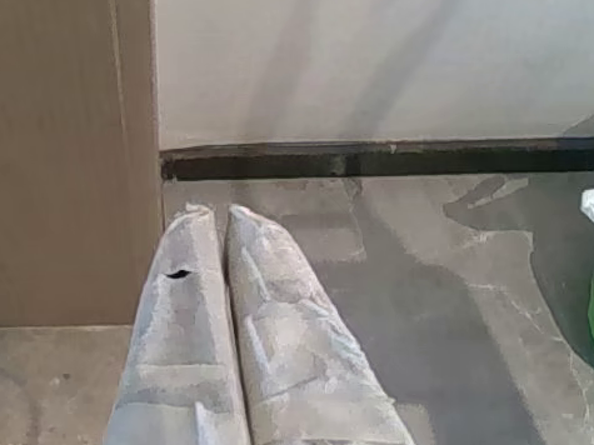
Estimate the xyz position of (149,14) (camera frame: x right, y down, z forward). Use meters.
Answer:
(-0.067, -0.093, 0.365)

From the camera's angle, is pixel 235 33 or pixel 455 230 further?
pixel 455 230

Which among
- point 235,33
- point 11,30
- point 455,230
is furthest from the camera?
point 455,230

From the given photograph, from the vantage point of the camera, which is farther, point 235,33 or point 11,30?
point 235,33

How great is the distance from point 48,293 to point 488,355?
0.391 m

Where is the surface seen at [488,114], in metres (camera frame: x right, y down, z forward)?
(0.163, -0.094, 0.772)

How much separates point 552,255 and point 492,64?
21.0 centimetres

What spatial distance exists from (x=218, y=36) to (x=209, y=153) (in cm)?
16.7

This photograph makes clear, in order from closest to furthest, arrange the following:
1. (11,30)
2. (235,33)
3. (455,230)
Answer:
1. (11,30)
2. (235,33)
3. (455,230)

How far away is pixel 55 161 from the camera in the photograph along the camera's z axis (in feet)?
1.493

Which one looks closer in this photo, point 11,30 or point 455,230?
point 11,30

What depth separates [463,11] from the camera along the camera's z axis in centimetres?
63.8

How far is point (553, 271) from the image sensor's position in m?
0.807

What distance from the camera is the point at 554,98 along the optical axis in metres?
0.759

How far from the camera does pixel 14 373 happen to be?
678 mm

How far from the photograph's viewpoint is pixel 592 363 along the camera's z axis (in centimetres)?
77.1

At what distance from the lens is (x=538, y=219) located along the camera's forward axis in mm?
830

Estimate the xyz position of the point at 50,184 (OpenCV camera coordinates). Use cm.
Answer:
(-14.9, -2.3, 47.9)

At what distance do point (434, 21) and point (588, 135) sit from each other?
0.259 meters

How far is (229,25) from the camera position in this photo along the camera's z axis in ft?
2.025

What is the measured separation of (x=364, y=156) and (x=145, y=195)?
0.337m

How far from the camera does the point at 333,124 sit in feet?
2.493

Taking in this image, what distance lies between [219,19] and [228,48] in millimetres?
35
